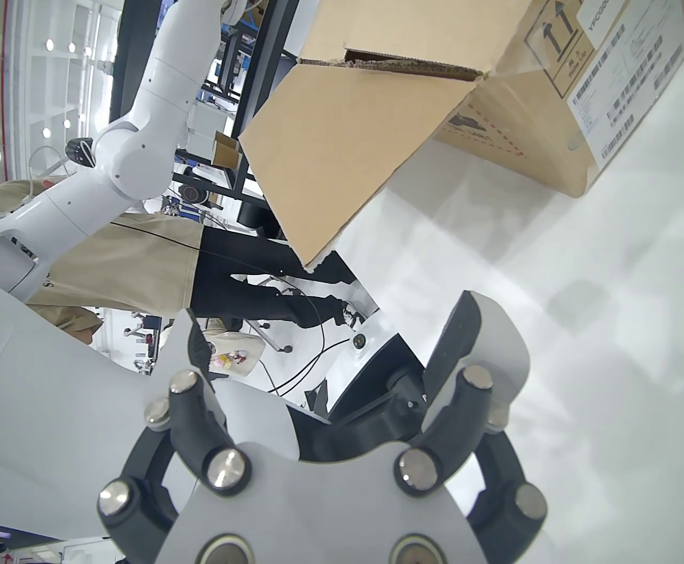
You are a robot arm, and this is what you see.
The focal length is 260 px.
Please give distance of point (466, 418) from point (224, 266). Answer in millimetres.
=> 1030 millimetres.
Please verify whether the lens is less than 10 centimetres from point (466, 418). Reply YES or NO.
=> YES.
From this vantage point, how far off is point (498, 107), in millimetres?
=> 124 millimetres.
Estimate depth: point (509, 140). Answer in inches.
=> 6.3 inches.
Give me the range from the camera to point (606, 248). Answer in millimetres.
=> 184 millimetres.
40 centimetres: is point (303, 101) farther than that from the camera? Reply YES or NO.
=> NO.
